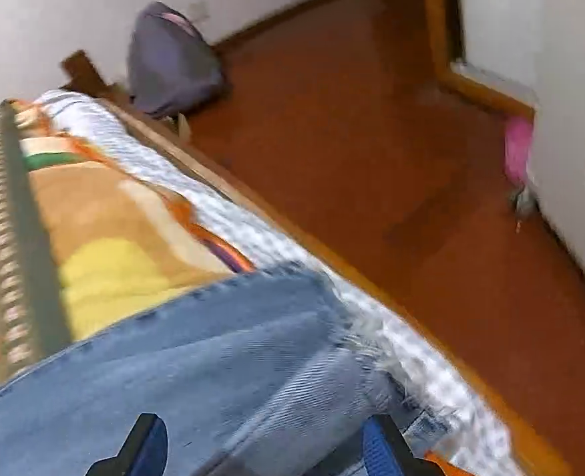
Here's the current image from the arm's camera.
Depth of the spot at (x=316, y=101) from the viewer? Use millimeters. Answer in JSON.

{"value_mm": 1321}

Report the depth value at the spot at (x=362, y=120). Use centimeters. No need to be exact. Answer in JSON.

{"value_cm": 120}

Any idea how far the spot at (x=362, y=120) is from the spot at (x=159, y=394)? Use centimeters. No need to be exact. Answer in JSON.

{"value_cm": 115}

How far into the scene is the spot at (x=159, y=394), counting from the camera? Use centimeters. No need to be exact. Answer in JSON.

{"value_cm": 17}

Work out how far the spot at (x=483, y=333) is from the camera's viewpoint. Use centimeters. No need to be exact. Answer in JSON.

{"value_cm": 72}

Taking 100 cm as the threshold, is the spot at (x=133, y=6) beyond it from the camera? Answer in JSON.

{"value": true}

